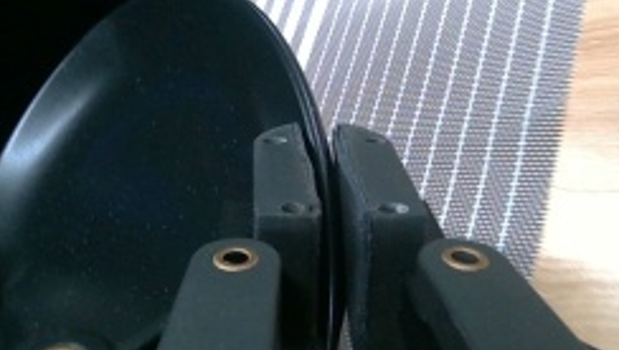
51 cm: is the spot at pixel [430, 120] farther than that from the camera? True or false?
False.

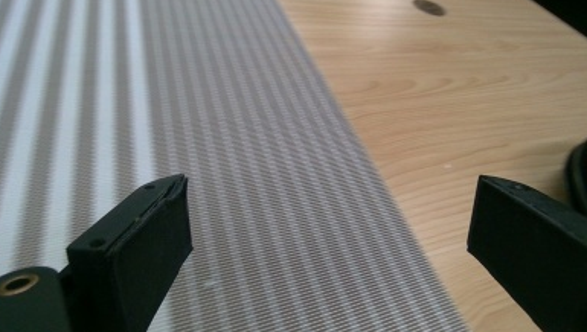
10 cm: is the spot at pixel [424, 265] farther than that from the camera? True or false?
True.

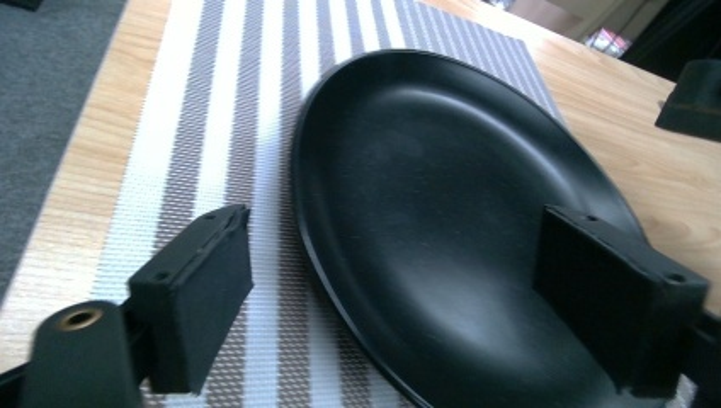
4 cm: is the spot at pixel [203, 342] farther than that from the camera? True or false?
True.

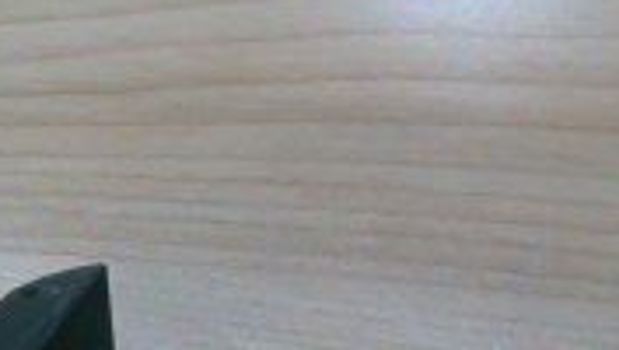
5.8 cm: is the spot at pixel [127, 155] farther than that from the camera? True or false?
True.

